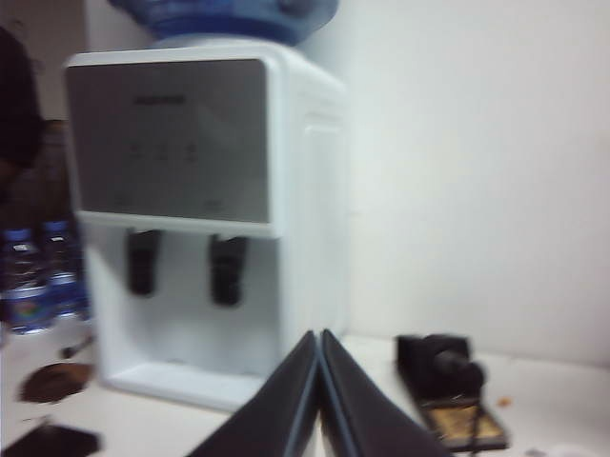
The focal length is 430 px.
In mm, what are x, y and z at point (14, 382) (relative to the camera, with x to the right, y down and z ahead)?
(-387, 203, 566)

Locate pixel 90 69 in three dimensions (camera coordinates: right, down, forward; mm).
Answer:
(-213, -153, 421)

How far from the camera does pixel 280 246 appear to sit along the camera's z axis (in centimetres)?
42.6

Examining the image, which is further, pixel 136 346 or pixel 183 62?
pixel 136 346

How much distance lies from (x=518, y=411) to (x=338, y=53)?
525mm

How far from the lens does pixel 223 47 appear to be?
37.9 cm

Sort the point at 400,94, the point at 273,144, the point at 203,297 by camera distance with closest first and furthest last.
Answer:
1. the point at 273,144
2. the point at 203,297
3. the point at 400,94

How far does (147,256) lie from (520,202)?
1.631 ft

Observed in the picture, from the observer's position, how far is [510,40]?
0.574 m

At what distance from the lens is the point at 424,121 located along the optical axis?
62.2 cm

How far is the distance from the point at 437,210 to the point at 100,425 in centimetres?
51.1

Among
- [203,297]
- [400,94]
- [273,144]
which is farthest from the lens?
[400,94]

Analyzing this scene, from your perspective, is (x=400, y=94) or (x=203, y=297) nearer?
(x=203, y=297)

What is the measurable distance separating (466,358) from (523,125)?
321mm

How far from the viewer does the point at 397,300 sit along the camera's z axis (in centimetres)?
68.5

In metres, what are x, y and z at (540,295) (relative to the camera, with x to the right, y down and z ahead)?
(0.332, 0.099, 0.628)

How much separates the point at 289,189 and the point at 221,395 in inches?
9.93

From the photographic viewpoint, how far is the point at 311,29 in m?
0.531

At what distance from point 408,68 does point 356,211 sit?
220 mm

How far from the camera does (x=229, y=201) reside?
0.413 meters

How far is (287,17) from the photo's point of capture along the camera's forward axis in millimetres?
484

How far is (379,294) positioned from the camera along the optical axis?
69.2cm
